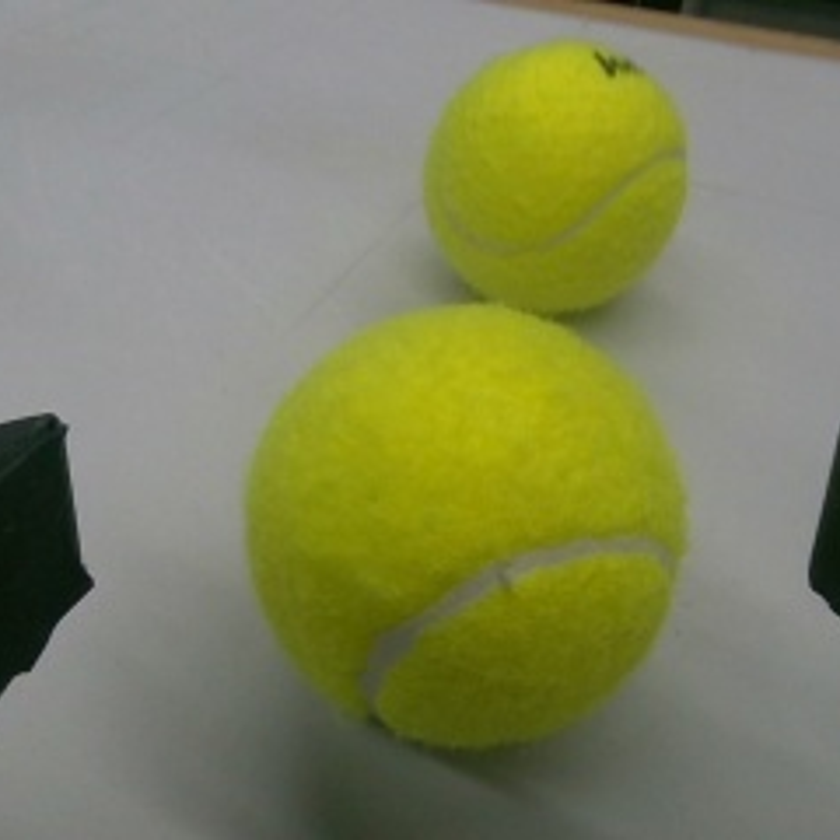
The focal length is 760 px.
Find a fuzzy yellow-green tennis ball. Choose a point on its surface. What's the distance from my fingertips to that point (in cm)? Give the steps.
Where the fingertips would meet: at (440, 464), depth ≈ 11.2 cm
Fuzzy yellow-green tennis ball: at (467, 498), depth ≈ 8.9 cm
Ahead = object depth - fingertip depth = 8.9 - 11.2 = -2.3 cm
Right of the fingertips ≈ 0.1 cm
Down from the fingertips ≈ 0.3 cm
Total distance = √(ahead² + right² + down²) = √((-2.3)² + 0.1² + 0.3²) = 2.3 cm
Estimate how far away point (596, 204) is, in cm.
16.8
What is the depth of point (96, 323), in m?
0.21
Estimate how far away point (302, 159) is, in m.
0.28
